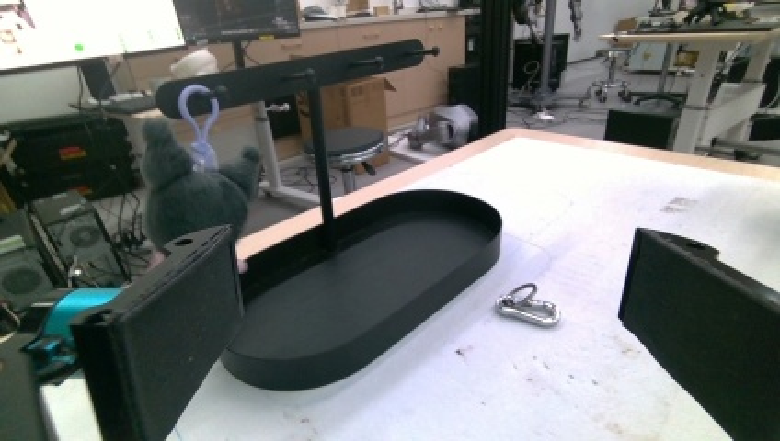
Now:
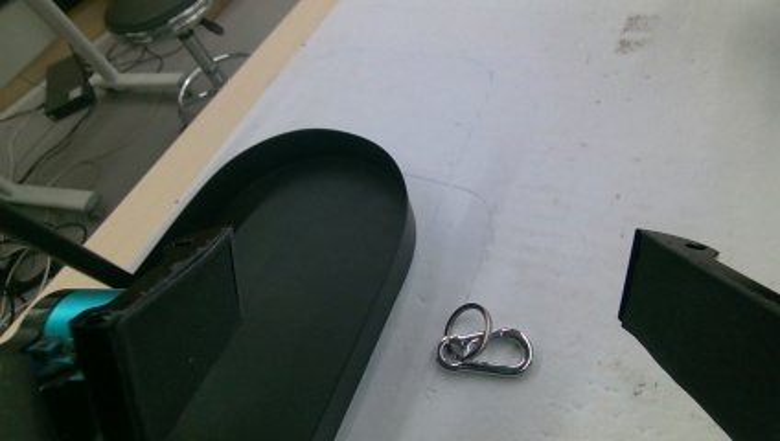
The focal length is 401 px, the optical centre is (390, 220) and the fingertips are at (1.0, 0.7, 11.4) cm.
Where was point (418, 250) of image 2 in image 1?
[498, 264]
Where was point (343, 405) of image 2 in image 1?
[426, 311]
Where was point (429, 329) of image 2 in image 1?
[494, 297]
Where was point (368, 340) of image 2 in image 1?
[453, 287]
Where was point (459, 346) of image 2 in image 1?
[512, 303]
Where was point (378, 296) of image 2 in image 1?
[463, 267]
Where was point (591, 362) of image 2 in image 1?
[598, 333]
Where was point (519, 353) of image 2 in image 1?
[551, 316]
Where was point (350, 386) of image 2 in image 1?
[433, 304]
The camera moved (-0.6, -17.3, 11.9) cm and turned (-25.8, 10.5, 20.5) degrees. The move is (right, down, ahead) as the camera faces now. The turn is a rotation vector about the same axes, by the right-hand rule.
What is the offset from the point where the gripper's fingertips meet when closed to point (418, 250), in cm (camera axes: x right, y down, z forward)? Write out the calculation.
Match in image 1: (498, 264)
Lens distortion: small
Without the rotation = (498, 264) rotated by (25.8, -10.5, -20.5) degrees = (403, 53)
Disparity in y = 53 - 250 = -197 px
Pixels from centre = 53 - 220 = -167 px
Depth = (focal length * move down - pixels from centre * move ahead) / disparity = (401 * (-17.3) - (-167) * 11.9) / (-197) = (-6937.3 - (-1987.3)) / (-197) = -4950 / (-197) = 25.1 cm
Right of the camera = (x - centre x) * depth / focal length = (418 - 390) * 25.1 / 401 = 1.8 cm
Down from the camera = (y - centre y) * depth / focal length = (250 - 220) * 25.1 / 401 = 1.9 cm
From the fingertips = (right, down, depth) - fingertips = (1.8, 1.9, 25.1) - (1.0, 0.7, 11.4) = (0.8, 1.2, 13.7) cm
If I closed now, would that point be between the fingertips? no
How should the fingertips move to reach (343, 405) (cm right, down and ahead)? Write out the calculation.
Match in image 1: (426, 311)
Lens distortion: small
Without the rotation = (426, 311) rotated by (25.8, -10.5, -20.5) degrees = (350, 126)
Disparity in y = 126 - 405 = -279 px
Pixels from centre = 126 - 220 = -94 px
Depth = (focal length * move down - pixels from centre * move ahead) / disparity = (401 * (-17.3) - (-94) * 11.9) / (-279) = (-6937.3 - (-1118.6)) / (-279) = -5818.7 / (-279) = 20.9 cm
Right of the camera = (x - centre x) * depth / focal length = (343 - 390) * 20.9 / 401 = -2.4 cm
Down from the camera = (y - centre y) * depth / focal length = (405 - 220) * 20.9 / 401 = 9.6 cm
From the fingertips = (right, down, depth) - fingertips = (-2.4, 9.6, 20.9) - (1.0, 0.7, 11.4) = (-3.4, 8.9, 9.5) cm
If I closed now, would that point be between the fingertips? no
